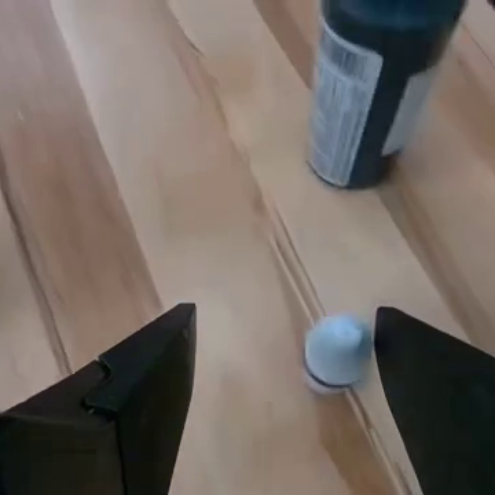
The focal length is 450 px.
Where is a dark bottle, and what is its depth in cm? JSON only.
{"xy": [382, 35], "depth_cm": 10.3}
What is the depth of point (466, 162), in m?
0.169
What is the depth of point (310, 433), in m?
0.138
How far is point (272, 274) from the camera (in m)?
0.158
